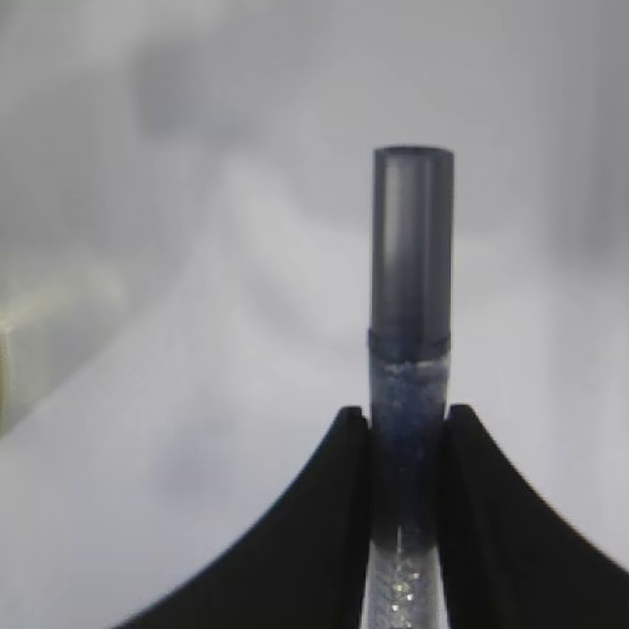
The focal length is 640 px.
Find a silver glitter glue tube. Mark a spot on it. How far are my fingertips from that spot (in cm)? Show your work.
Where the fingertips would meet: pixel (401, 424), depth ≈ 12.1 cm
Silver glitter glue tube: pixel (409, 337), depth ≈ 9.9 cm
Ahead = object depth − fingertip depth = 9.9 − 12.1 = -2.2 cm
Right of the fingertips ≈ 0.1 cm
Down from the fingertips ≈ -1.8 cm
Total distance = √(ahead² + right² + down²) = √((-2.2)² + 0.1² + (-1.8)²) = 2.8 cm
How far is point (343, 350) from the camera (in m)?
0.219
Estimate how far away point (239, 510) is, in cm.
24.2
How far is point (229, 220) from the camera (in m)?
0.216
